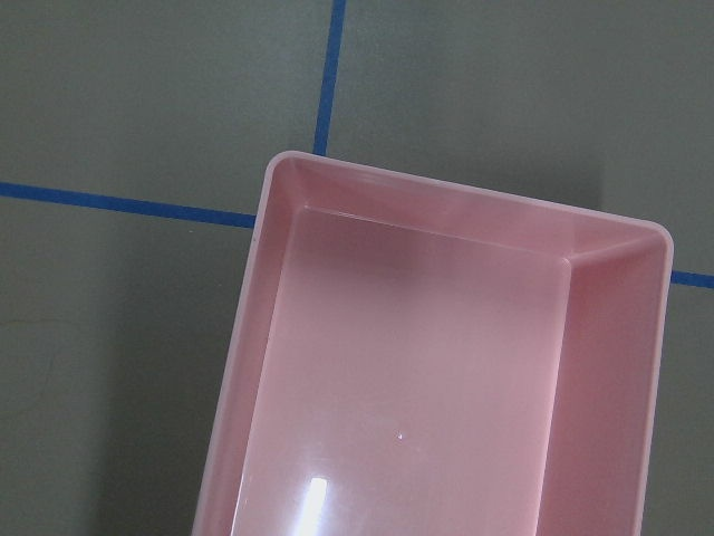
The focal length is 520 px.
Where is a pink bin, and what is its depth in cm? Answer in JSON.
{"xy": [442, 367], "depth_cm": 38.9}
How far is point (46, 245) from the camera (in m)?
0.38
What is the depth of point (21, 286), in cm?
37.4
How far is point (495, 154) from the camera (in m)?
0.41
